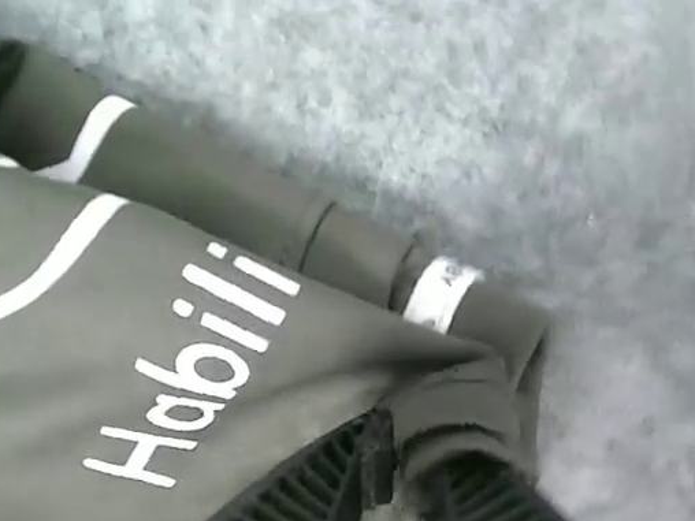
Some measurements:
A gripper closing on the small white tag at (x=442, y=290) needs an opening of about 0.4 inches.
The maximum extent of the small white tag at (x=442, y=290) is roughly 0.6 inches.
